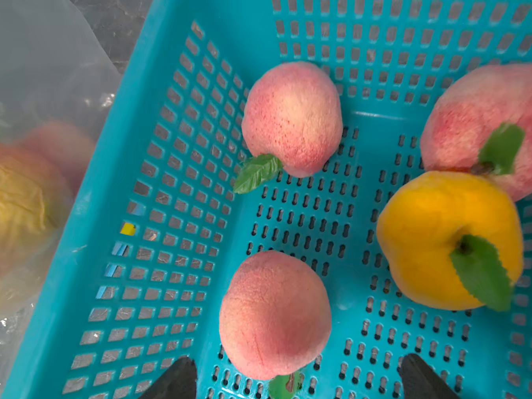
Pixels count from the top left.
<question>Rotate the picture 270 degrees clockwise. Does the yellow peach @ column 428, row 230 end up below or above the pink peach @ column 274, row 316?</question>
<answer>above</answer>
<question>If the picture were reflected across its vertical centre line, is the yellow peach @ column 428, row 230 then to the right or left of the pink peach @ column 274, row 316?</question>
<answer>left</answer>
